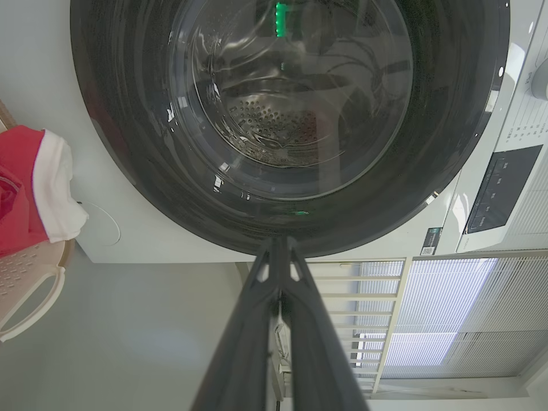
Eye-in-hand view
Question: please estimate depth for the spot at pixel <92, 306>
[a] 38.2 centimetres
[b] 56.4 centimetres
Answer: [b]

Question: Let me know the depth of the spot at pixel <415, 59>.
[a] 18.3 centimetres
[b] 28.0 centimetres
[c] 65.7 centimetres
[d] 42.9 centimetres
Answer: [b]

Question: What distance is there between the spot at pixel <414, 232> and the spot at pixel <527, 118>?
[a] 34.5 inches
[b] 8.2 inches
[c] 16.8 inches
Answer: [b]

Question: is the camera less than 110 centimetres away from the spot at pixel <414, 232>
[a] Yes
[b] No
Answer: [a]

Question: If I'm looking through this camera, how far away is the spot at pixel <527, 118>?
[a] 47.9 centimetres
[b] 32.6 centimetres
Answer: [b]

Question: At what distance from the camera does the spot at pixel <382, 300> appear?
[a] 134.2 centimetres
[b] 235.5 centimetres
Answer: [a]

